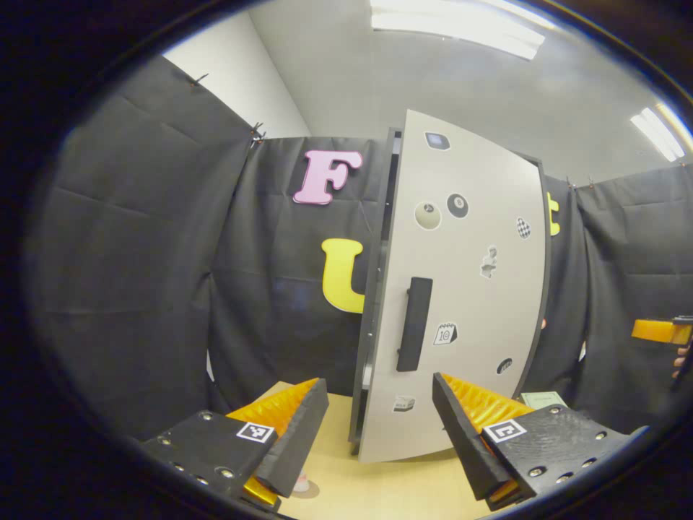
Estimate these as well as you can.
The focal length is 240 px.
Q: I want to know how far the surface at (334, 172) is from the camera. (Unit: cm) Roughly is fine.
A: 109 centimetres
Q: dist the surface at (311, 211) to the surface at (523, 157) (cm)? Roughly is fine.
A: 90 centimetres
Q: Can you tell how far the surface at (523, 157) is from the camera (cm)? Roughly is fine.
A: 42 centimetres
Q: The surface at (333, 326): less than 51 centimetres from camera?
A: no
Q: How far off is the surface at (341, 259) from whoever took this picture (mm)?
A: 981 millimetres
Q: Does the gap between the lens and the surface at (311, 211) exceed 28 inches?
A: yes
